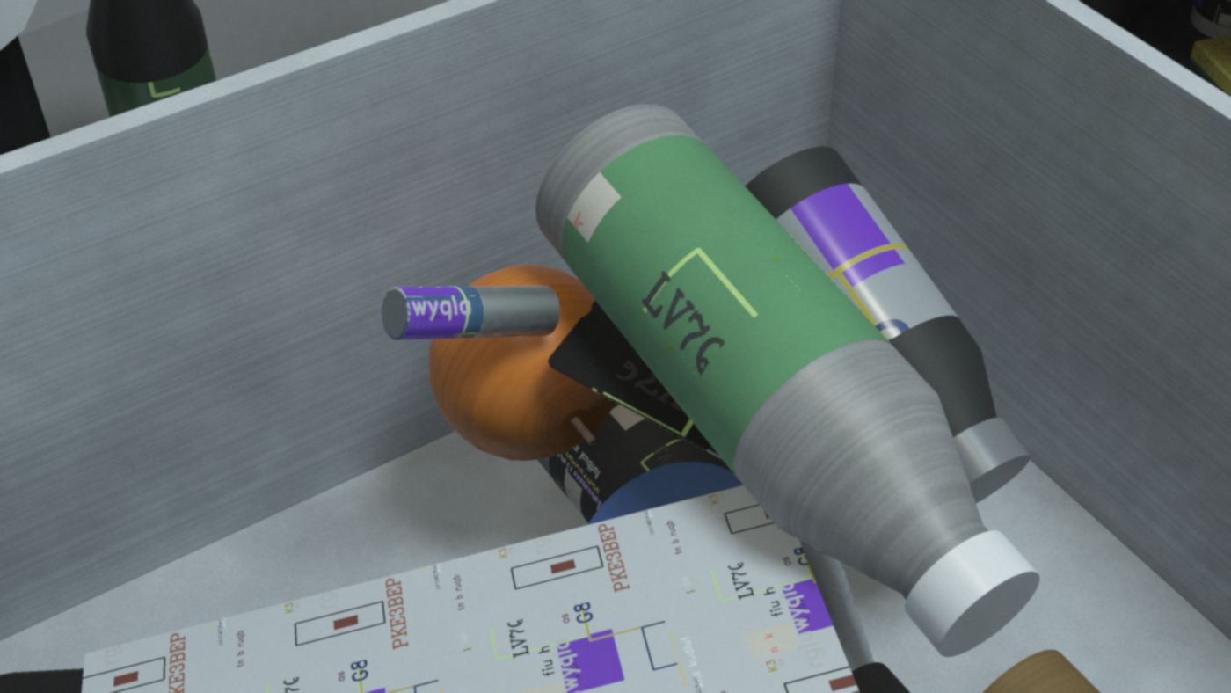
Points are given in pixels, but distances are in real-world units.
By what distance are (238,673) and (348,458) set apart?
14.4 centimetres

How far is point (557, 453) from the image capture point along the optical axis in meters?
0.485

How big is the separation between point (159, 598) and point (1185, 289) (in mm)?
332

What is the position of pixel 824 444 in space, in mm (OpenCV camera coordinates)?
(50, 24, 382)

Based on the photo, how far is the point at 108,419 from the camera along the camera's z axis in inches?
18.71

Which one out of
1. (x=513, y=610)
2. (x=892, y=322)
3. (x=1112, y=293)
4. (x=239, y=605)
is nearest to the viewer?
(x=513, y=610)

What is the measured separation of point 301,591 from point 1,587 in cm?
9.1

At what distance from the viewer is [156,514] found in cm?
51.0

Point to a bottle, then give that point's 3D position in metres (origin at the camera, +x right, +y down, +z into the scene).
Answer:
[779, 370], at (0.040, 0.006, 0.392)

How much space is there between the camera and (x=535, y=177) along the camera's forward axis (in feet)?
1.684

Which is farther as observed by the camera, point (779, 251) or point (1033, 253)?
point (1033, 253)

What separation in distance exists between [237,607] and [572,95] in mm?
196

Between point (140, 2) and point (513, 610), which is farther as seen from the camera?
point (140, 2)

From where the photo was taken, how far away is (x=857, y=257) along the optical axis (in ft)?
1.495

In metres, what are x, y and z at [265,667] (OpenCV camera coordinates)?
(-0.090, 0.082, 0.409)

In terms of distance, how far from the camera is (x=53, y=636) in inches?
19.94

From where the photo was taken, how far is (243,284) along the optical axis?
47.3 centimetres

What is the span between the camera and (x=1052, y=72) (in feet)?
1.535
